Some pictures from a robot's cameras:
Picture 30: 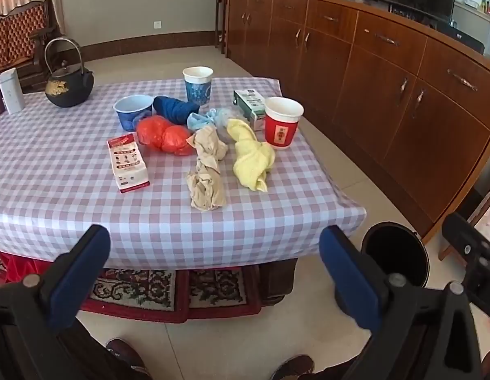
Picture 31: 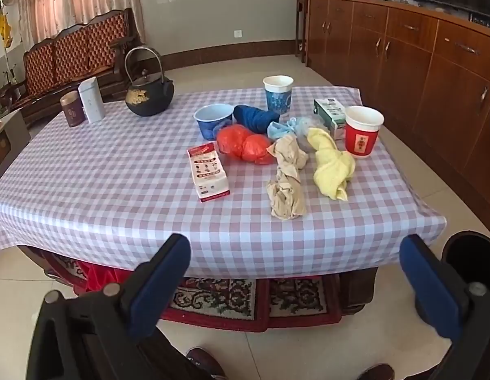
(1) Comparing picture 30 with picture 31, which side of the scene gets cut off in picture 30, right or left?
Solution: Left
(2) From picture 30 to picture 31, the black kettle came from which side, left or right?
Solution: Left
